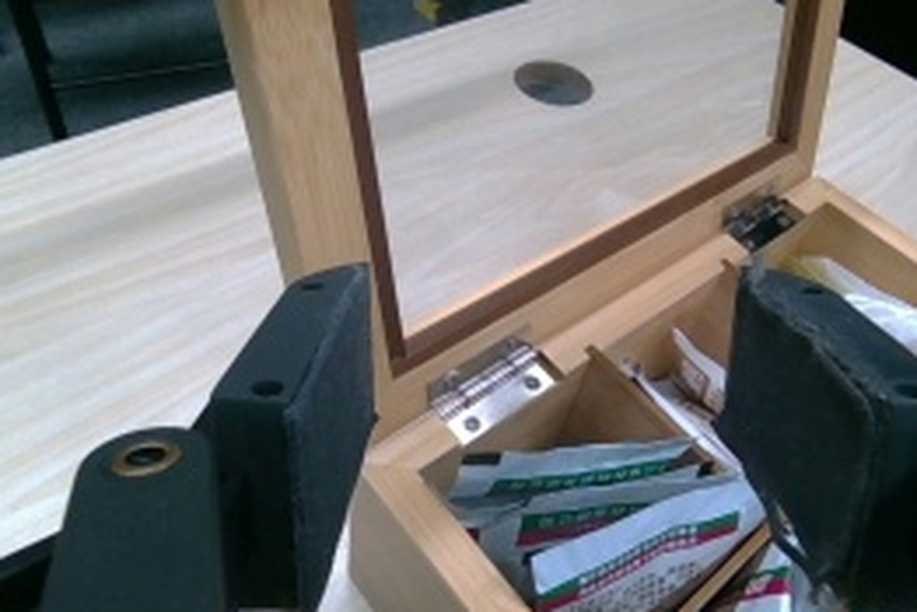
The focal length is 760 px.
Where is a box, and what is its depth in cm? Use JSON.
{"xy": [610, 68], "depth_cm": 21.9}
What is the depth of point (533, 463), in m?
0.189
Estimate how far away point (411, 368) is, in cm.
20.1
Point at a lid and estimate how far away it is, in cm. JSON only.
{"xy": [512, 155], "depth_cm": 20.5}
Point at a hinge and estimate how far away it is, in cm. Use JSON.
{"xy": [502, 379], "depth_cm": 22.0}
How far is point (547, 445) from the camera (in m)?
0.244
